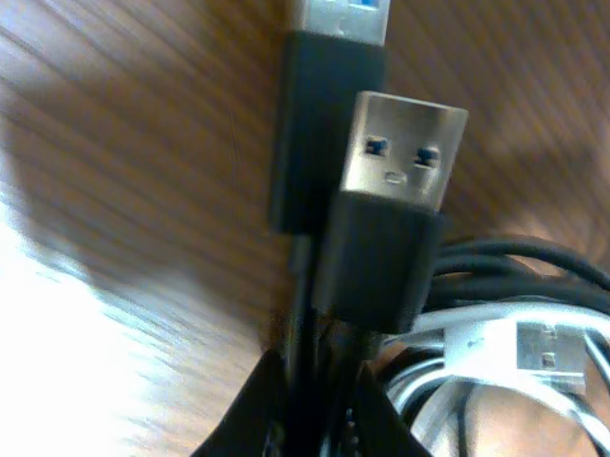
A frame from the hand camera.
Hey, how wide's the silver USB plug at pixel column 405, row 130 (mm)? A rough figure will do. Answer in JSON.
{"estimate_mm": 15}
